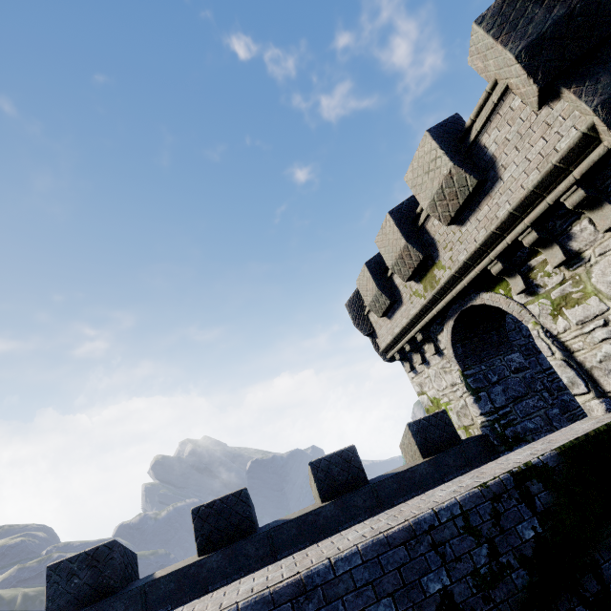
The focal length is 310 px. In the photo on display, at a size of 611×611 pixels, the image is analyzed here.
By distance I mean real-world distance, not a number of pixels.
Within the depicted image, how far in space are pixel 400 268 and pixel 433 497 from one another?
251 inches

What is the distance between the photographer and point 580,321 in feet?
18.9

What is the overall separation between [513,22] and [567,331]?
5494 mm

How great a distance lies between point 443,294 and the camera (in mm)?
8578

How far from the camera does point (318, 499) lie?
7840 millimetres

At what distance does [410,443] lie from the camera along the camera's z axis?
8812 millimetres

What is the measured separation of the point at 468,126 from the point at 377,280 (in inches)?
215

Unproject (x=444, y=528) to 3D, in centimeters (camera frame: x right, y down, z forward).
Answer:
(181, 290, 398)

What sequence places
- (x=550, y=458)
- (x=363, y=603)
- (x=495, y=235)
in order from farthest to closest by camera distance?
(x=495, y=235) > (x=550, y=458) > (x=363, y=603)

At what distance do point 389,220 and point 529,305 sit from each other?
14.1 ft

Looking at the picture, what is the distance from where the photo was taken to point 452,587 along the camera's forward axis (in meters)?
3.70

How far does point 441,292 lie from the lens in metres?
8.56

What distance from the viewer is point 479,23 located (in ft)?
17.0

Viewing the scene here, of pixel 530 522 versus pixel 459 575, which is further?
pixel 530 522

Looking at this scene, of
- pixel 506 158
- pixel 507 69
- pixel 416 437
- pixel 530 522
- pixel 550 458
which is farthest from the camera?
pixel 416 437

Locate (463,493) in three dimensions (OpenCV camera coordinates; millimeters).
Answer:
(2192, 2603, 4238)

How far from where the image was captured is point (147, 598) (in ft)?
20.5

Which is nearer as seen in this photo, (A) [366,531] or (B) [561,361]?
(A) [366,531]

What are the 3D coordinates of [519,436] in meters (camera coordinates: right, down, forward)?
(5.90, 3.61, 8.41)

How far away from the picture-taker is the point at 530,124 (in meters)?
5.32

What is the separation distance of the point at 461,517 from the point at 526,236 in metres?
5.15

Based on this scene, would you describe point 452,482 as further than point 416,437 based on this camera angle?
No

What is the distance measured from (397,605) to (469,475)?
88.9 inches
